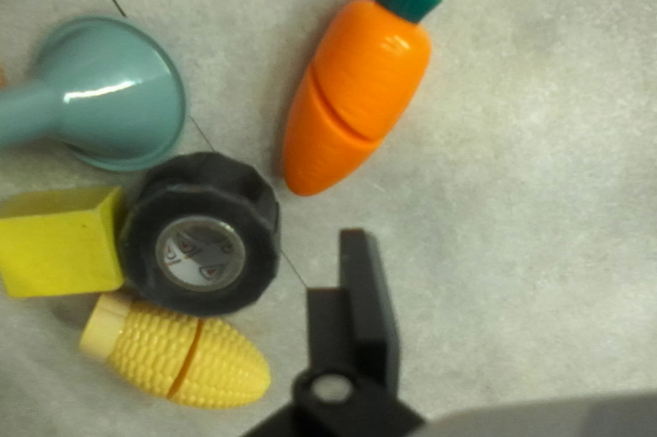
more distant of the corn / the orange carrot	The corn.
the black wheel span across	5.3 cm.
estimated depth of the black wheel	24.4 cm.
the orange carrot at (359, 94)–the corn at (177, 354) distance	12.1 cm.
